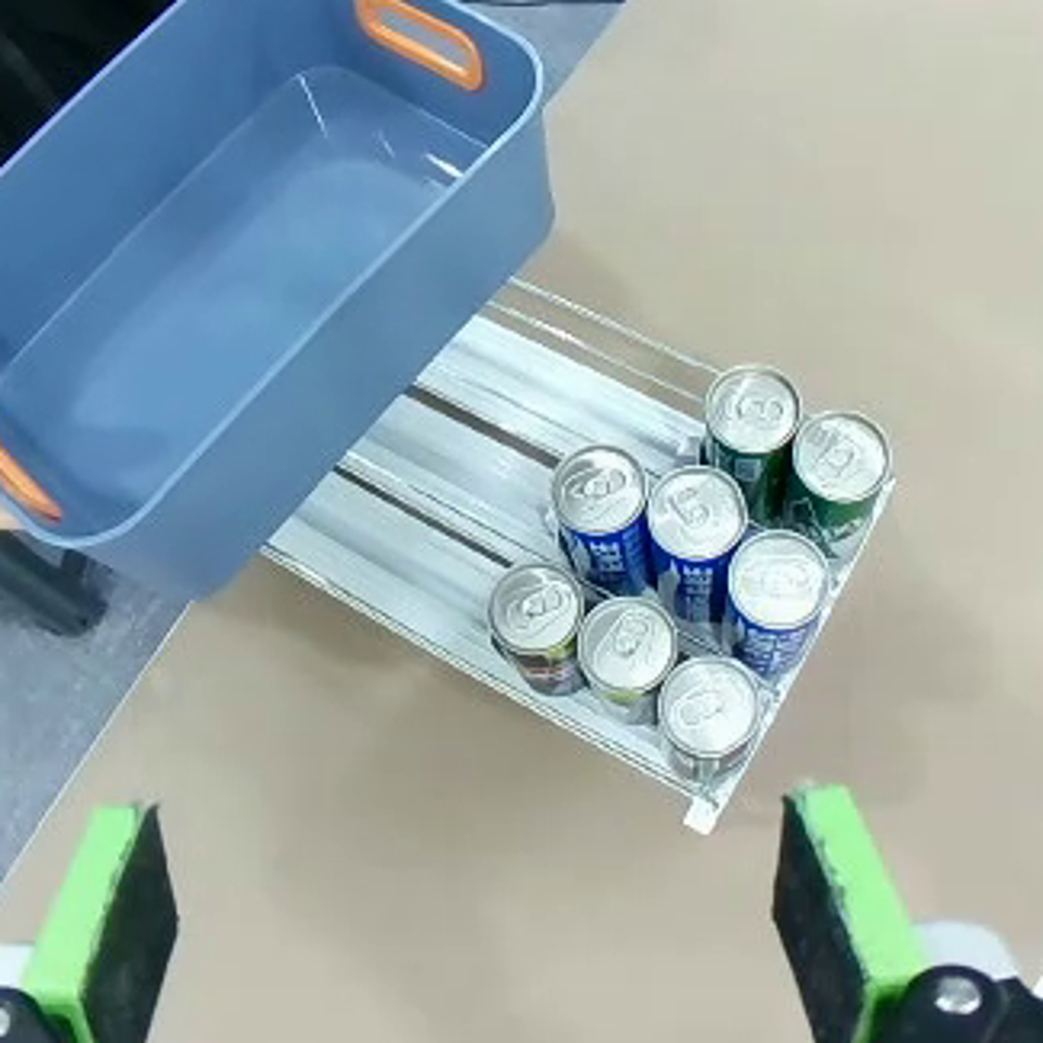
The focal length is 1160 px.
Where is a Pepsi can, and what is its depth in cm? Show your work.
Location: (595, 489)
Opposite edges: (560, 523), (643, 520)
Span in the image = sqrt((643 - 560)^2 + (523 - 520)^2) = 83 px
Physical span: about 4.3 cm
Distance from the camera = focal length * physical span / span in the image = 1160 * 4.3 / 83 = 60.1 cm
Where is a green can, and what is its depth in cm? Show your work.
Location: (839, 447)
Opposite edges: (792, 458), (879, 501)
Span in the image = sqrt((879 - 792)^2 + (501 - 458)^2) = 97 px
Physical span: about 5.1 cm
Distance from the camera = focal length * physical span / span in the image = 1160 * 5.1 / 97 = 61.0 cm
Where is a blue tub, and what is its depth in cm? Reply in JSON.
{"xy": [274, 206], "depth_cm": 57.4}
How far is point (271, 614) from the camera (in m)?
0.758
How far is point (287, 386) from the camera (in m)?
0.432
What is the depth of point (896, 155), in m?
0.803
